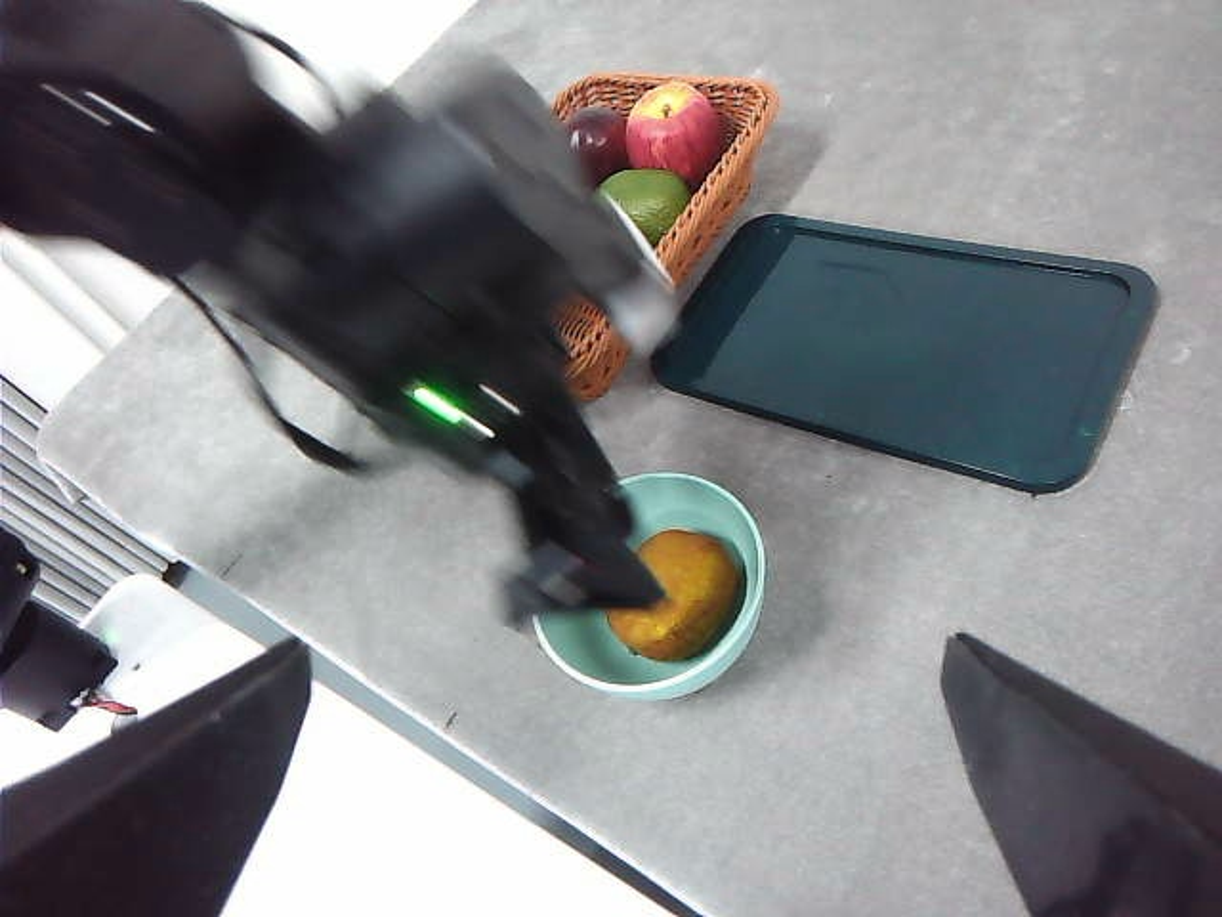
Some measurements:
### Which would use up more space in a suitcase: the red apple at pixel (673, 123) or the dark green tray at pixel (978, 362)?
the dark green tray

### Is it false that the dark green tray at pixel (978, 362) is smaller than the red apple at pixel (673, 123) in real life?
yes

